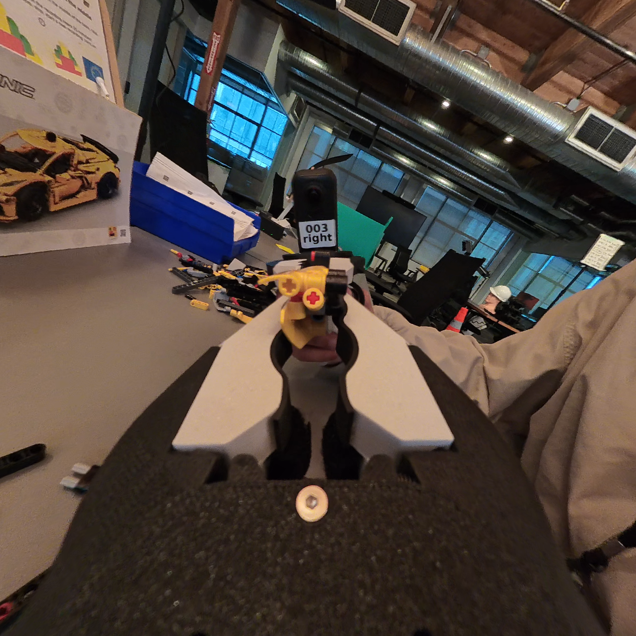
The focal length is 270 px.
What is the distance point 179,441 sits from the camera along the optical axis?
64 mm

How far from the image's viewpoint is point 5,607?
10.5 cm

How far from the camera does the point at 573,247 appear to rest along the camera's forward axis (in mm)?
4987

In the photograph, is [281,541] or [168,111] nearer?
[281,541]

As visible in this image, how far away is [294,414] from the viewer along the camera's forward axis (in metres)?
0.279

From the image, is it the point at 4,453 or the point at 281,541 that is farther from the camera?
the point at 4,453

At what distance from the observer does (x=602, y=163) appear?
2881 mm

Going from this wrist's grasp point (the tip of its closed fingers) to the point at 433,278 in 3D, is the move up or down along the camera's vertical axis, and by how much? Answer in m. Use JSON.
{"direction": "up", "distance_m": 0.204}

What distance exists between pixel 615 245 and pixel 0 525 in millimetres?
4345

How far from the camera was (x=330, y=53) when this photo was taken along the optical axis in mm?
4250

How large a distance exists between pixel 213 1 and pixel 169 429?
20.713 ft

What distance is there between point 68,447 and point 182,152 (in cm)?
158.0

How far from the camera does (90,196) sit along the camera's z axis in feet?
1.210

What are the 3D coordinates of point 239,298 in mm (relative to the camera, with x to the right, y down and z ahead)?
(-126, -31, 426)

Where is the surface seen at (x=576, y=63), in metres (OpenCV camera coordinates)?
(2.783, -2.737, 2.872)

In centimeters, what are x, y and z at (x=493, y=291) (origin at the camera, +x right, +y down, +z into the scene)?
(225.1, -34.7, 343.1)

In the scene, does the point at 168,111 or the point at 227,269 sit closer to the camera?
the point at 227,269

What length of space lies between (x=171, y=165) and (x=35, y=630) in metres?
0.779

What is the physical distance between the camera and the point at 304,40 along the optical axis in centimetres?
427.6

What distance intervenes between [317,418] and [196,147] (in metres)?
1.686

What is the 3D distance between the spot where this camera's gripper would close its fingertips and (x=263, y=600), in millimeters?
127

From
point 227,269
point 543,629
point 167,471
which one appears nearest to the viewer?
point 543,629

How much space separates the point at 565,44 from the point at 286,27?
384.9cm

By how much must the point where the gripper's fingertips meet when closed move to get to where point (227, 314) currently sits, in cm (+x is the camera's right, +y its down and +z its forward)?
(-13.6, 0.9, 24.7)

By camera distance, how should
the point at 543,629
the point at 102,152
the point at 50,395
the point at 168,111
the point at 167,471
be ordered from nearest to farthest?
the point at 543,629
the point at 167,471
the point at 50,395
the point at 102,152
the point at 168,111

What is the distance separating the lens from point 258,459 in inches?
2.80

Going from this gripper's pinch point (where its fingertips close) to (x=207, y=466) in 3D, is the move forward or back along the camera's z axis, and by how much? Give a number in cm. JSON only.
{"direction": "back", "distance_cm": 9.4}
